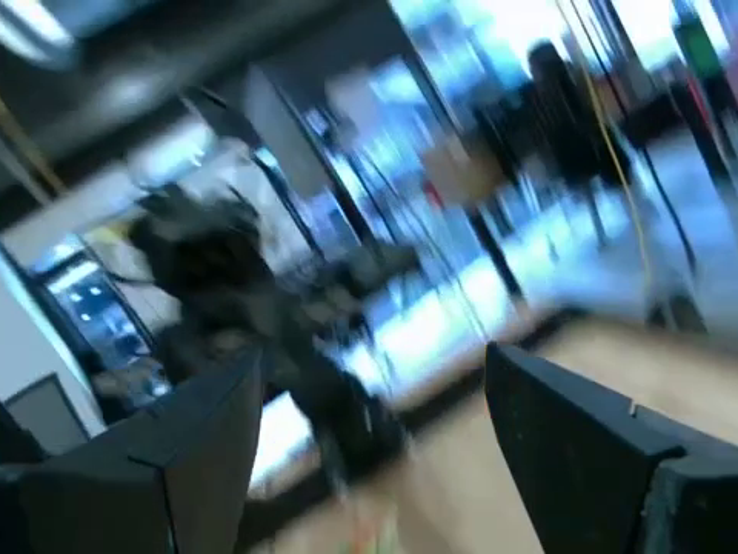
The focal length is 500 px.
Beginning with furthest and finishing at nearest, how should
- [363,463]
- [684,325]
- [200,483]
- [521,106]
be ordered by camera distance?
[521,106] → [363,463] → [684,325] → [200,483]

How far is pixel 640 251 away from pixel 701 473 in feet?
10.603

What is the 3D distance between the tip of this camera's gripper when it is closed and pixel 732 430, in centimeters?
46.8

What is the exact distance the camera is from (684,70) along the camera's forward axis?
2.942 meters

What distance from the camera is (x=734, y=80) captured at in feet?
11.341

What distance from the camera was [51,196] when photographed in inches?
119.09

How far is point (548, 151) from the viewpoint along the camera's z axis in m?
2.351

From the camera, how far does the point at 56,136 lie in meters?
3.010

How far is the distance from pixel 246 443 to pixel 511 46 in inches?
161.32

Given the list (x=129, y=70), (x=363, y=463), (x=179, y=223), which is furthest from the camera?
(x=129, y=70)

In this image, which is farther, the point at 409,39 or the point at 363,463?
the point at 409,39

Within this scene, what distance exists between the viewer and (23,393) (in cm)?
215.2

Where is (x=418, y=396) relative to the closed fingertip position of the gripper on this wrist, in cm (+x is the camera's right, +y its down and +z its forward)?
(7.2, 16.5, 66.3)

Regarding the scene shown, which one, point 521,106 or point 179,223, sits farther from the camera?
point 521,106

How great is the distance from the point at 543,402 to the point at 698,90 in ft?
12.073

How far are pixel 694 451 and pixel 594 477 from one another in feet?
0.043

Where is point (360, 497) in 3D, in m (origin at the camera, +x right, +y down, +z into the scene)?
(-0.012, 0.280, 0.631)

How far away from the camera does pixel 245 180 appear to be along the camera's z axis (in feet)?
10.641

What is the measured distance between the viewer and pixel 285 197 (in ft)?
10.829

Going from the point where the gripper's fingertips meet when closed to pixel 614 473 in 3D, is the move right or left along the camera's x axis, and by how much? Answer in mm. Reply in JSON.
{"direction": "right", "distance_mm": 29}

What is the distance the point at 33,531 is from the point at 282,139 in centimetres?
126.0

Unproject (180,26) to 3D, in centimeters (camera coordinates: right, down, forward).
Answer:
(-123.4, -163.3, 315.4)

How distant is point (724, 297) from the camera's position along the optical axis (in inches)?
84.35

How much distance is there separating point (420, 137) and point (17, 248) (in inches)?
110.28

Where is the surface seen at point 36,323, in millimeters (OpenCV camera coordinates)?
(-2097, 296, 2973)

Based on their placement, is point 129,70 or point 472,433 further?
point 129,70

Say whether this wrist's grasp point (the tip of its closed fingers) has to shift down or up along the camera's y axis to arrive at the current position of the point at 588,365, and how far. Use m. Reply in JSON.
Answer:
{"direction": "down", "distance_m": 0.091}
